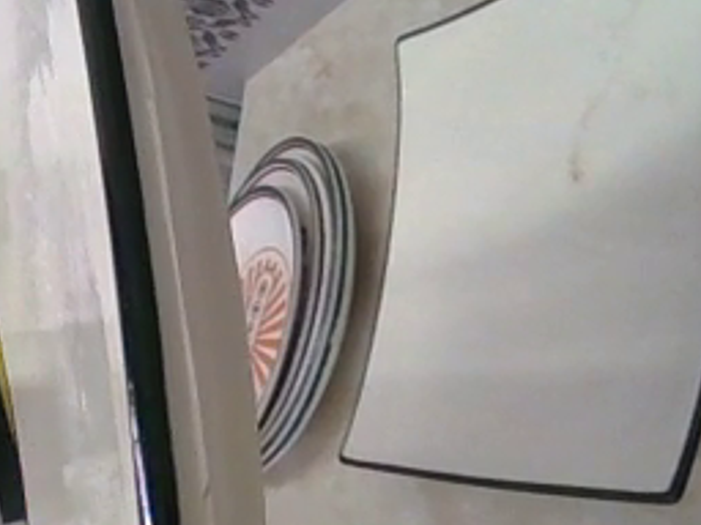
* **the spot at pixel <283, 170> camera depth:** 63.2 centimetres
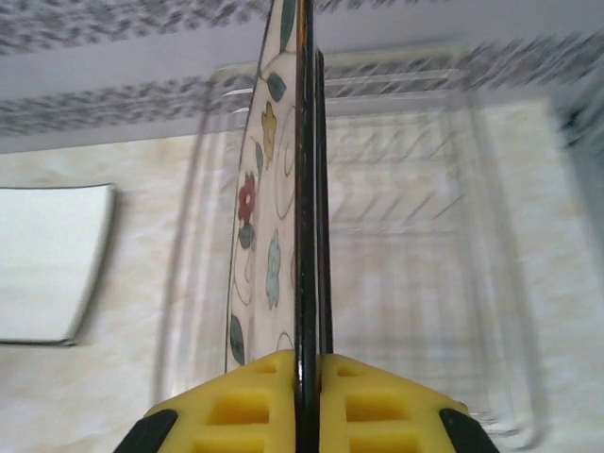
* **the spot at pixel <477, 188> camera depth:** 46.8 centimetres
